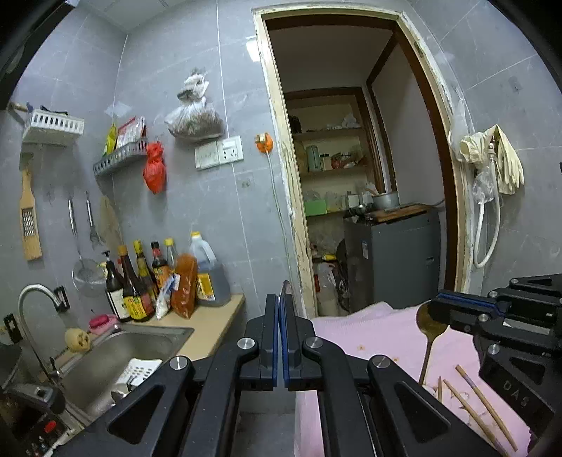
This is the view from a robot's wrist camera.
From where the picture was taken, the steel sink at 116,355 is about 50.1 centimeters away.
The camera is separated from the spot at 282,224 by 71.1 centimeters.
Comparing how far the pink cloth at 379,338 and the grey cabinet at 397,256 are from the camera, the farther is the grey cabinet.
